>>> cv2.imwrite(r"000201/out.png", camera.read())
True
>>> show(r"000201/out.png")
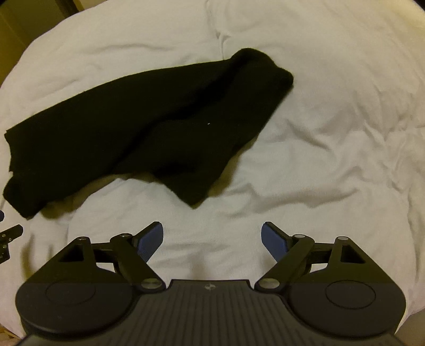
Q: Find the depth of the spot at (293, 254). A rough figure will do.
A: 3 inches
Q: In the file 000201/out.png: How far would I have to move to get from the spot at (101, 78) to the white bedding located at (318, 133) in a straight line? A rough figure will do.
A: 21 inches
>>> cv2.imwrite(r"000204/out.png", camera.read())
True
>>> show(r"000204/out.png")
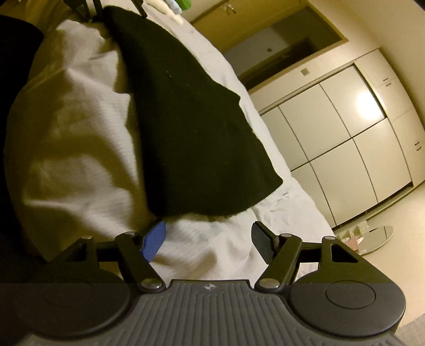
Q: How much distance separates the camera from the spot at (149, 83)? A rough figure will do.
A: 8 inches
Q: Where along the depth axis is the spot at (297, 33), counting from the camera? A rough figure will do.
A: 103 inches
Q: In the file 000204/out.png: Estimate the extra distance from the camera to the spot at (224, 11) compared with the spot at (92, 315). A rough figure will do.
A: 61 inches
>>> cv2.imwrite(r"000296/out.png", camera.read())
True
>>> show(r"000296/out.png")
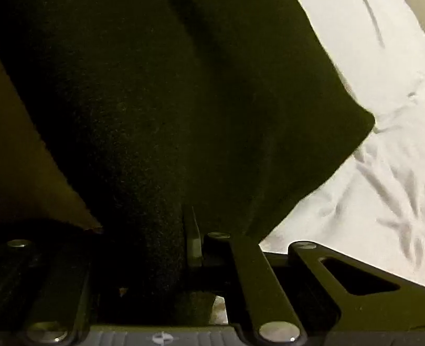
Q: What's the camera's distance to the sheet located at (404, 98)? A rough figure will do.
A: 28 inches
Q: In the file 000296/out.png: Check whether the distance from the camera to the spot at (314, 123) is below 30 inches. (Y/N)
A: Y
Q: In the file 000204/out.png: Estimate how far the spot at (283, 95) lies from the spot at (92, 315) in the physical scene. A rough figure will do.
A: 98 inches
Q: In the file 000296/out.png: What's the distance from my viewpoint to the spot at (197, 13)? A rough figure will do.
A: 11 inches
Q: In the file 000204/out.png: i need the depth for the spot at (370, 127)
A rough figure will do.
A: 68 inches
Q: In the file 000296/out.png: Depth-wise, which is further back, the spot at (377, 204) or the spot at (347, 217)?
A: the spot at (377, 204)
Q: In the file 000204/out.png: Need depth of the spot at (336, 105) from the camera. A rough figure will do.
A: 75 inches
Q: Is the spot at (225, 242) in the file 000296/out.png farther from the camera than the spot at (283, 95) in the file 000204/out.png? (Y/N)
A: N
